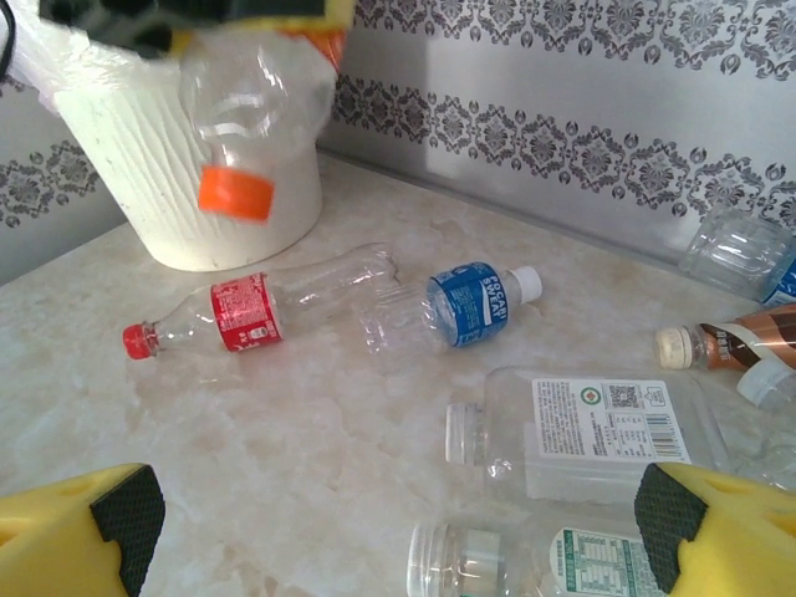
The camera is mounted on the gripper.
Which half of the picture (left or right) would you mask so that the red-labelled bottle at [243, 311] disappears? left
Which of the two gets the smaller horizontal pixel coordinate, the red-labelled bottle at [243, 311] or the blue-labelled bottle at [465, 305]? the red-labelled bottle
